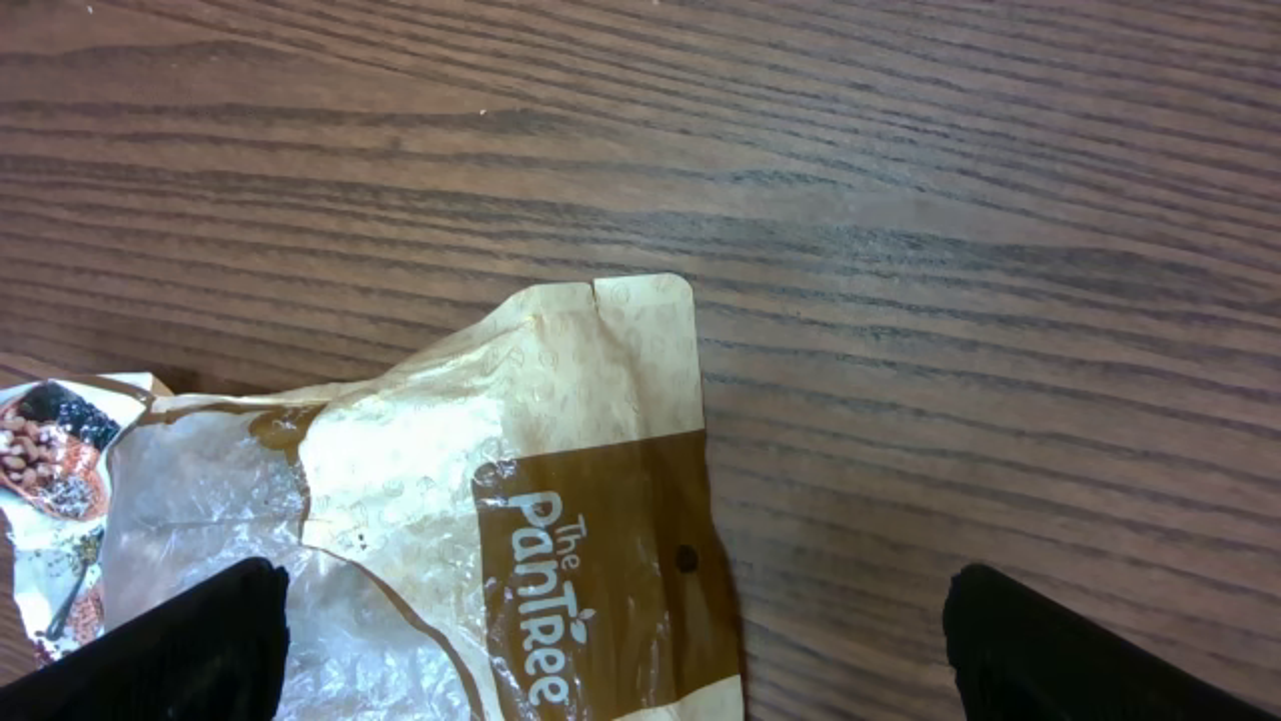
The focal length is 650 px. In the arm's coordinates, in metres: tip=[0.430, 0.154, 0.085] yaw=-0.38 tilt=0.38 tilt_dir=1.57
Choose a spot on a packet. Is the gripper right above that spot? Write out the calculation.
Packet: pixel (469, 491)
Where the gripper would land: (680, 463)
Offset right in the image ≈ -0.049 m
Offset up in the image ≈ -0.004 m
Image right, in the arm's axes = (cos(yaw), sin(yaw)) = (cos(-0.38), sin(-0.38)) = (0.929, -0.371)
Image up, in the arm's axes = (-sin(yaw), cos(yaw)) = (0.371, 0.929)
Move = offset right × image right + offset up × image up = -0.049 × (0.929, -0.371) + (-0.004) × (0.371, 0.929) = (-0.047, 0.014) m
Goal = tip + move = (0.430, 0.154) + (-0.047, 0.014) = (0.383, 0.168) m
Length of the move = √((-0.047)² + 0.014²) = 0.049 m
Lined up (within 0.02 m)? 0.049 ≥ 0.02, so no
